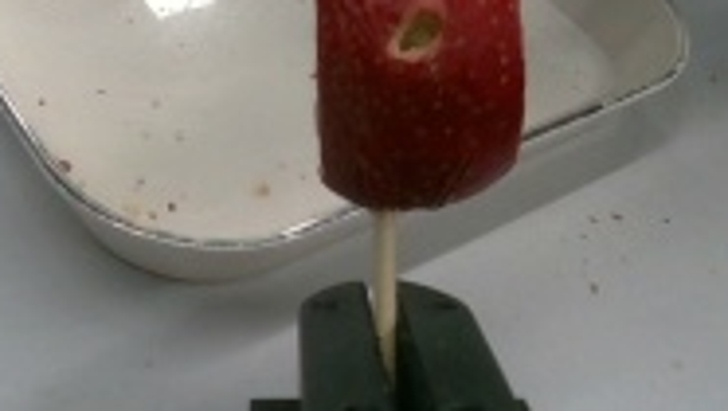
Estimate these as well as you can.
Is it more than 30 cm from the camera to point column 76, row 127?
no
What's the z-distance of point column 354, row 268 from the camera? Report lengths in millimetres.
155 mm
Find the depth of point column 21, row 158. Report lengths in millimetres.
152 mm
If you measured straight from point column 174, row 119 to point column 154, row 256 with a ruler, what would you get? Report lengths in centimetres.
4.1 cm
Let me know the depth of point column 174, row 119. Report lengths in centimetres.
16.5 cm
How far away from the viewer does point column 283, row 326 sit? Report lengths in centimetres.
14.3 cm
